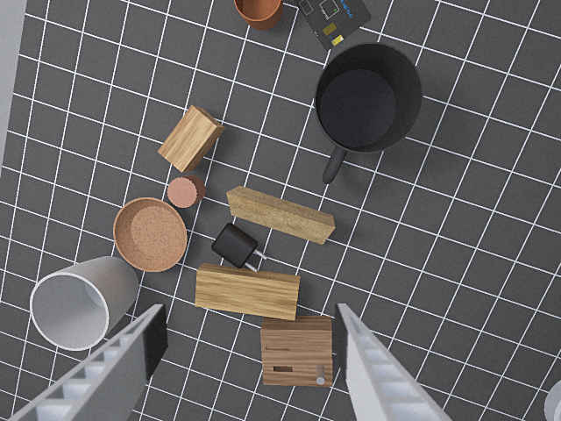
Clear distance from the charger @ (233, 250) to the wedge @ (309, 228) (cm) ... 1
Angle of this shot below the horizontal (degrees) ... 78
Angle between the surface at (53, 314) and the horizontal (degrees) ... 86
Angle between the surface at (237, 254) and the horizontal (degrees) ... 0
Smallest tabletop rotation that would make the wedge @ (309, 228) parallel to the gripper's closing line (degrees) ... 17
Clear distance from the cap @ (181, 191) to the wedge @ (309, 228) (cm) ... 3
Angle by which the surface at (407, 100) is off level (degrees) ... 87
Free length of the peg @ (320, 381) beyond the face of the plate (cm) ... 2
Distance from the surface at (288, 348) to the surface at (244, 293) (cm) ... 8
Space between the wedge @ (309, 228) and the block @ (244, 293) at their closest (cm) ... 4
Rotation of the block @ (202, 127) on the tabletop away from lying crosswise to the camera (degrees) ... 50
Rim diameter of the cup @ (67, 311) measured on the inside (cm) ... 8
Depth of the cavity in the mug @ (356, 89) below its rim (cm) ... 8
